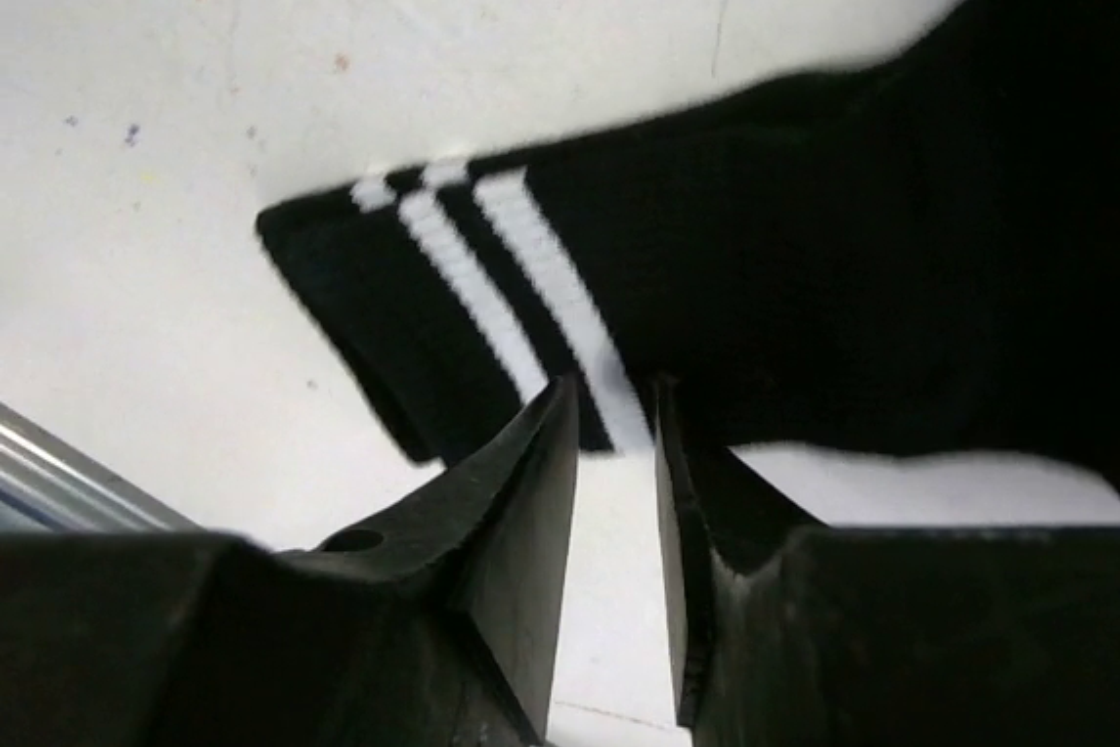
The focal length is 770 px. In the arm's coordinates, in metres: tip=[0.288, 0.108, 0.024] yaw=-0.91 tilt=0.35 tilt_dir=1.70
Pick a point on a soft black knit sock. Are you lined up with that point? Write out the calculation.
Soft black knit sock: at (970, 241)
Going straight down, the gripper lands at: (627, 368)
Offset right in the image ≈ 0.055 m
Offset up in the image ≈ 0.043 m
Image right, in the arm's axes = (cos(yaw), sin(yaw)) = (cos(-0.91), sin(-0.91)) = (0.614, -0.790)
Image up, in the arm's axes = (-sin(yaw), cos(yaw)) = (0.790, 0.614)
Move = offset right × image right + offset up × image up = 0.055 × (0.614, -0.790) + 0.043 × (0.790, 0.614) = (0.068, -0.017) m
Goal = tip + move = (0.288, 0.108) + (0.068, -0.017) = (0.356, 0.091) m
Distance to move = √(0.068² + (-0.017)²) = 0.070 m
Lined up (within 0.02 m)? 0.070 ≥ 0.02, so no
